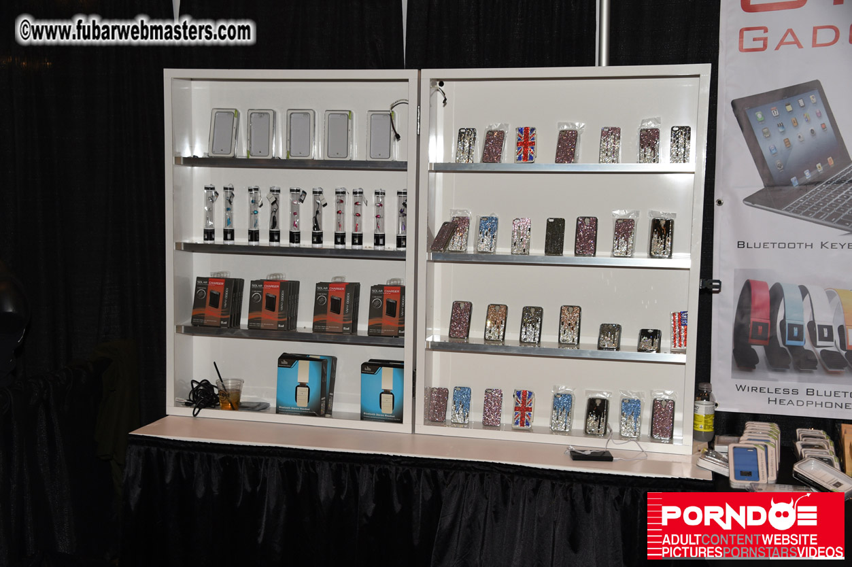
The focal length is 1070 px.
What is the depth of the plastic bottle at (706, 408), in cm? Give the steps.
Endpoints: (707, 382), (702, 441)
True size ≈ 19.8 cm
Apparent size = √((707 - 702)² + (441 - 382)²) = 59 px
Depth = focal length · true size / apparent size = 1070 · 19.8 / 59 = 359.1 cm
